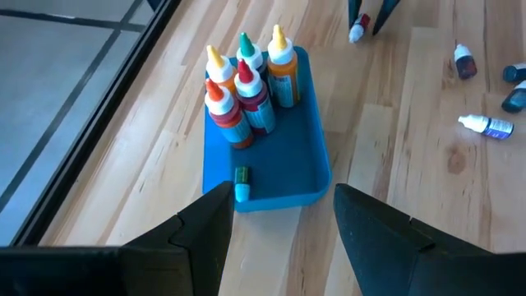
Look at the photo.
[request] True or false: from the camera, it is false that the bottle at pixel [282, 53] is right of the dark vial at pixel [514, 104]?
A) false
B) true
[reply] B
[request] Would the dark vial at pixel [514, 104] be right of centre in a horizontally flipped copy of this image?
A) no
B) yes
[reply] A
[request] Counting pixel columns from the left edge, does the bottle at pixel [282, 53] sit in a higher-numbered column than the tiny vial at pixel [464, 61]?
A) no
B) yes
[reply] A
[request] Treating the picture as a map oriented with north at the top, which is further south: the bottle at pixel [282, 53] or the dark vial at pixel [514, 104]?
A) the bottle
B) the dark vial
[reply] B
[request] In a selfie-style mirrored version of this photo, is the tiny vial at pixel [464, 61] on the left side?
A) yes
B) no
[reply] A
